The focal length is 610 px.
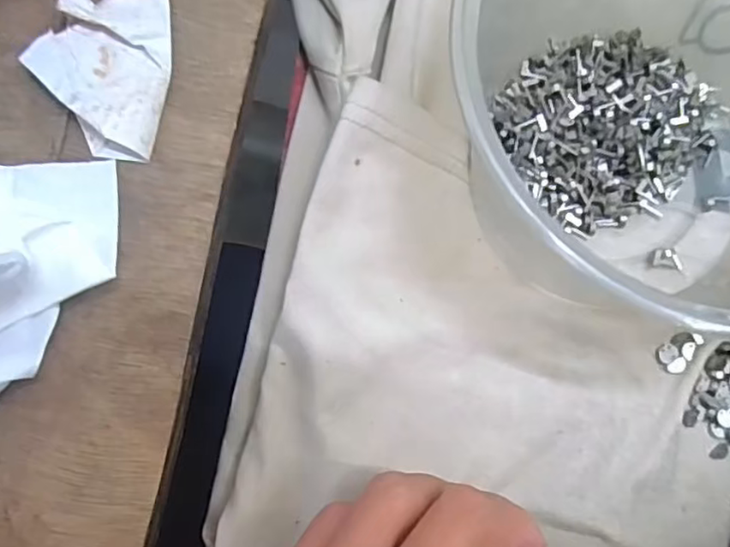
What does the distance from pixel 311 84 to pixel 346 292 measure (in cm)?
8.3

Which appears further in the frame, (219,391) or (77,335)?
(219,391)

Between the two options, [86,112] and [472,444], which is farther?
[472,444]

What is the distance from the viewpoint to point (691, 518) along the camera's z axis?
20.9cm

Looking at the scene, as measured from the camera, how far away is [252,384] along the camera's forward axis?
21.2cm

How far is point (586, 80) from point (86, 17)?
0.17 m

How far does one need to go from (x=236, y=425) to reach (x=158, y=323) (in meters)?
0.05

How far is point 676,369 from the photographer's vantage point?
215 mm

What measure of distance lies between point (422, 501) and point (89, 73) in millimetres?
159

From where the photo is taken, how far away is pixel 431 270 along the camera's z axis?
218 mm

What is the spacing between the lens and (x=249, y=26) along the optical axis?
0.20 meters

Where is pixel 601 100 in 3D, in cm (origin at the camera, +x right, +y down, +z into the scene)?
(8.3, -6.0, 23.3)

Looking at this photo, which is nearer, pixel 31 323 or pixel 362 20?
pixel 31 323

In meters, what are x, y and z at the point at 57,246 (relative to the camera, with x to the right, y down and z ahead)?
(-0.089, -0.007, 0.171)

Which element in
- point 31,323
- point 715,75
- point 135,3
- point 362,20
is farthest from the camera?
point 715,75

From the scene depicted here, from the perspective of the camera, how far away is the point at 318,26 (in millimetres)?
229

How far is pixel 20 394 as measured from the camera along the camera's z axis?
17.4cm

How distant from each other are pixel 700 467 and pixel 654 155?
0.11 meters

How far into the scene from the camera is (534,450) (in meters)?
0.21

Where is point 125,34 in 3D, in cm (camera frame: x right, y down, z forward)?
(-7.4, -7.2, 18.8)

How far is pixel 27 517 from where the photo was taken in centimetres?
16.9

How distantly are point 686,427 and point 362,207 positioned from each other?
0.432 feet

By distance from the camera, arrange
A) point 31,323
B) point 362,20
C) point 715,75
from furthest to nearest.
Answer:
point 715,75 > point 362,20 > point 31,323
